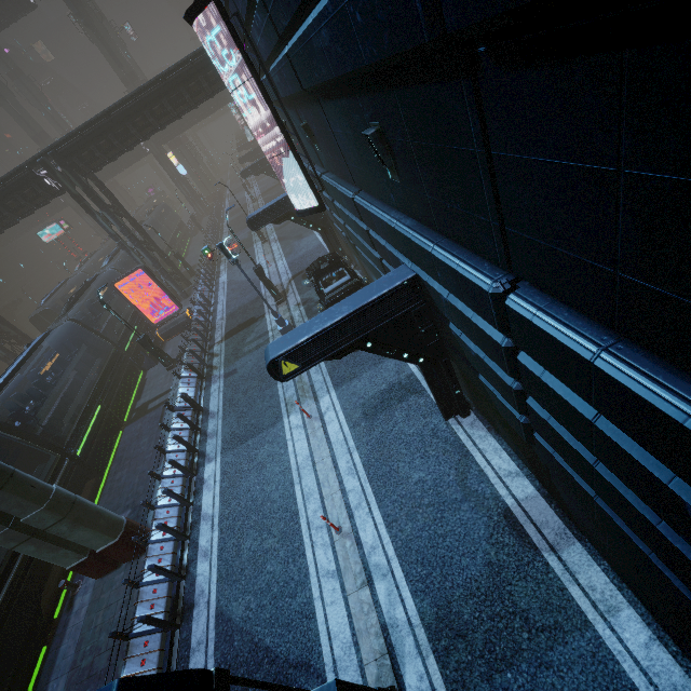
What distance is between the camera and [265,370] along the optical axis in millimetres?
15922

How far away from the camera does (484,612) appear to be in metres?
6.67

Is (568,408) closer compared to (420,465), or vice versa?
(568,408)

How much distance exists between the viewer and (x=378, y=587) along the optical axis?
7.78 m

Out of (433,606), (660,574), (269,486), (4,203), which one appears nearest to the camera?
(660,574)

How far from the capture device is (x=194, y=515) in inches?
460

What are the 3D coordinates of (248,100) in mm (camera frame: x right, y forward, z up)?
(-6874, 24578, 17397)

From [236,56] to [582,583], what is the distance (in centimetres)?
1747

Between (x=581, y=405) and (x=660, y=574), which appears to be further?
(x=660, y=574)

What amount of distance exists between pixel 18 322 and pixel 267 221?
1894 inches

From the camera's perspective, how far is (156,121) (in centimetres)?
2197

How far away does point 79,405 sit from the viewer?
56.1 ft

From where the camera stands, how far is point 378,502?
914 centimetres

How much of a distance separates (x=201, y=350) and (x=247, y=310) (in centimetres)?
377

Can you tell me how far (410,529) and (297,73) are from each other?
409 inches

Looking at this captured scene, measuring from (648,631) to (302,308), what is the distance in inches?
638

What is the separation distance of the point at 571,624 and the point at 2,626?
14.8 m

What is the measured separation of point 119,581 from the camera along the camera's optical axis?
1114 centimetres

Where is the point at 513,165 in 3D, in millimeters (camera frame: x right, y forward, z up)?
(1396, 2873, 1495)

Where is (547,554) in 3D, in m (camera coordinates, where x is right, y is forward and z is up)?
(4.01, 6.85, -4.14)

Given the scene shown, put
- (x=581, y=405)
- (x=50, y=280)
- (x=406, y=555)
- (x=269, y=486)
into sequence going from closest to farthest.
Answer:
(x=581, y=405) → (x=406, y=555) → (x=269, y=486) → (x=50, y=280)

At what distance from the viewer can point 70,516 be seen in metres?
9.80

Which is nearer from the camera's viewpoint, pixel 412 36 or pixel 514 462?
pixel 412 36
